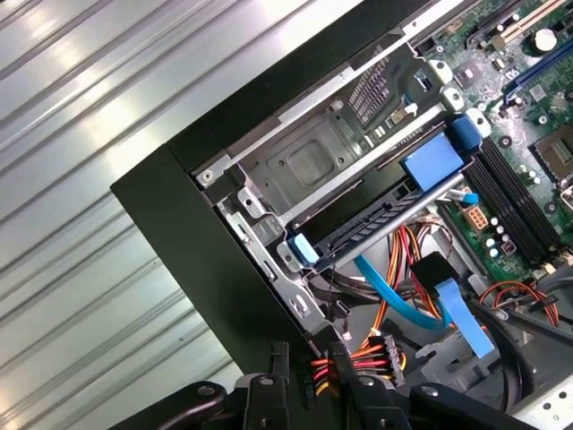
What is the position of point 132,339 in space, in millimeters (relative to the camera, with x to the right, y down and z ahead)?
(-154, 120, 350)

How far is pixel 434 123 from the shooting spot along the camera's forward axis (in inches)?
7.58

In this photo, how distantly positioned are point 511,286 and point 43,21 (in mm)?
517

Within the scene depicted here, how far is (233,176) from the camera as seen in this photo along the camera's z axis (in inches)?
6.93

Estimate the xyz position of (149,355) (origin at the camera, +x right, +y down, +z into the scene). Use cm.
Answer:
(-13.7, 13.5, 35.0)

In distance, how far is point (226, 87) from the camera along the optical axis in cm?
34.5

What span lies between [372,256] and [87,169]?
293 millimetres

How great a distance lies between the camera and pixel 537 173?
330mm

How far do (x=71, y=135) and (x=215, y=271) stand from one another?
271 mm

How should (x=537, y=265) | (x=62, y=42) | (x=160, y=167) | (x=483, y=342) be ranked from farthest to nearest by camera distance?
(x=62, y=42) > (x=537, y=265) > (x=160, y=167) > (x=483, y=342)

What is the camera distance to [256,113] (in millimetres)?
172

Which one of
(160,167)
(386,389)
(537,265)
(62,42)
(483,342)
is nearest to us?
(386,389)

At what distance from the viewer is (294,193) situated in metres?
0.344

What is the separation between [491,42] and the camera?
1.066 feet

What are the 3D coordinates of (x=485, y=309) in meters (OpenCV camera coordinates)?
(0.160, 0.072, 0.282)

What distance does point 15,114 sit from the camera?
34.5cm

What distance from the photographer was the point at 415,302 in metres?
0.318

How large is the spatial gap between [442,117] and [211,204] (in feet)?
0.435

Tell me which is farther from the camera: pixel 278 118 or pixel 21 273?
pixel 21 273

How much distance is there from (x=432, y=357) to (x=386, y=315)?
0.212 ft

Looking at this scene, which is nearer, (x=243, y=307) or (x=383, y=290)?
(x=243, y=307)

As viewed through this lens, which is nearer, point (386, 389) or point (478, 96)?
point (386, 389)

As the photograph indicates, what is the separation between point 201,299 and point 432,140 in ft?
0.476
